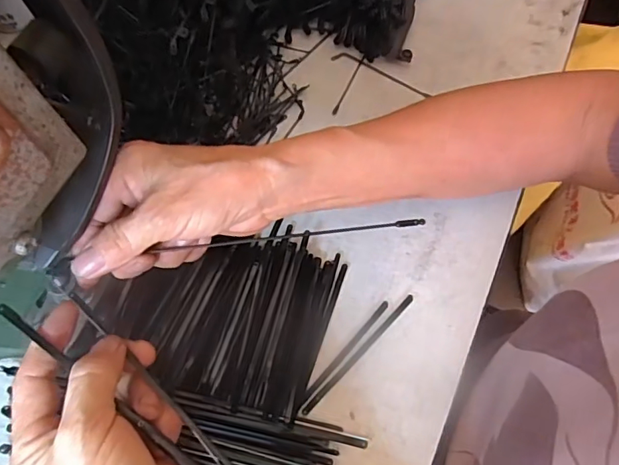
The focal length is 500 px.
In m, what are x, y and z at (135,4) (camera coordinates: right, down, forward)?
(-0.128, -0.168, 0.366)

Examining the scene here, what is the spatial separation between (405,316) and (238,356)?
0.109 metres

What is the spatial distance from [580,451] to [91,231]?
255mm

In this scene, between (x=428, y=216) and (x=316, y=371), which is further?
(x=428, y=216)

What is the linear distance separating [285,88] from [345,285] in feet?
0.533

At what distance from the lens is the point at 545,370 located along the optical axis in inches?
9.84

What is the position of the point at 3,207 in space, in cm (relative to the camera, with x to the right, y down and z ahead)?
(-10.4, -0.8, 16.9)

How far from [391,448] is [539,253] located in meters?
0.746

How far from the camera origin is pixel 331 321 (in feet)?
1.054

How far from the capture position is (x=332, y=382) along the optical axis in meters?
0.309

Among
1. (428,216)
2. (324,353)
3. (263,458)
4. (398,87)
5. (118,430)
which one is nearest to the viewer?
(118,430)

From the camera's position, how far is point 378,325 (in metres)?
0.322

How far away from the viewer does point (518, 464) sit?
239 millimetres

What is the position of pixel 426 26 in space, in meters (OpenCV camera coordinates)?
(0.096, -0.170, 0.411)

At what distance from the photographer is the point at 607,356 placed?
0.222 meters

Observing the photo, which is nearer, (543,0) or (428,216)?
(428,216)

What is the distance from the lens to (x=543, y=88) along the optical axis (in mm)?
295

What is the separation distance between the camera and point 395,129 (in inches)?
11.04

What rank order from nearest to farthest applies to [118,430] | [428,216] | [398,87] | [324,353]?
[118,430] < [324,353] < [428,216] < [398,87]

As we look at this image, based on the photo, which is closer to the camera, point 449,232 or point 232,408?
point 232,408

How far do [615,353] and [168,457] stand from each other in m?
0.203

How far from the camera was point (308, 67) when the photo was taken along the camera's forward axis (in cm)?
39.8
